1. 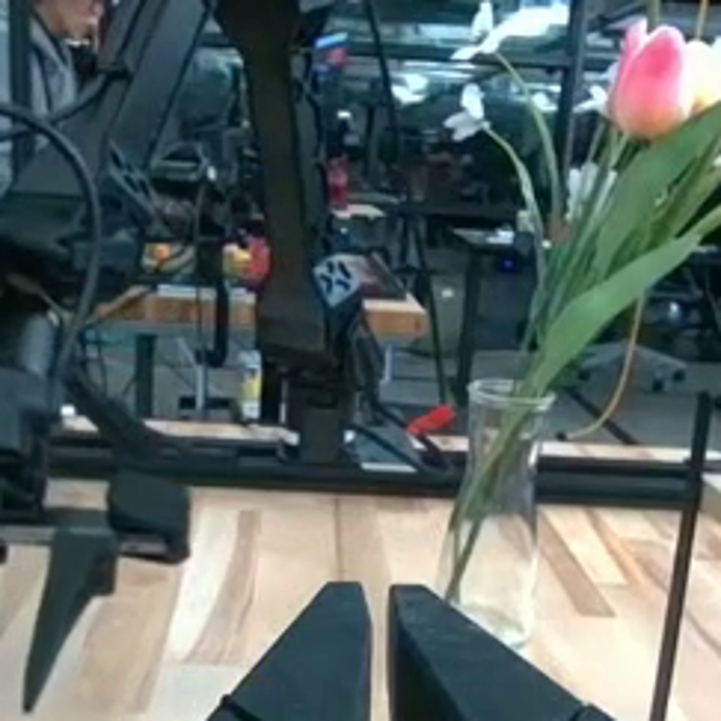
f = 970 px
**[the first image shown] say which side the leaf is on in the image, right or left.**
right

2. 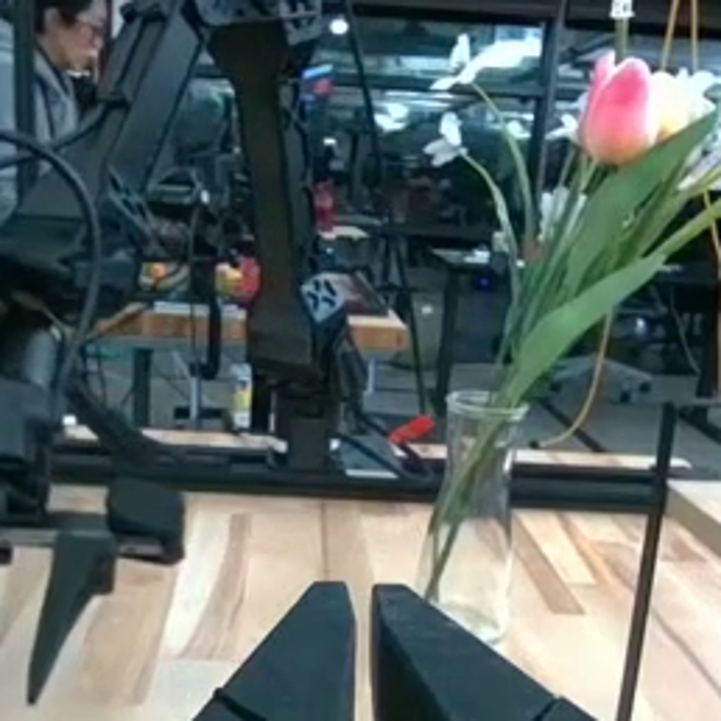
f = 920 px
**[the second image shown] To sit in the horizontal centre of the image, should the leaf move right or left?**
left

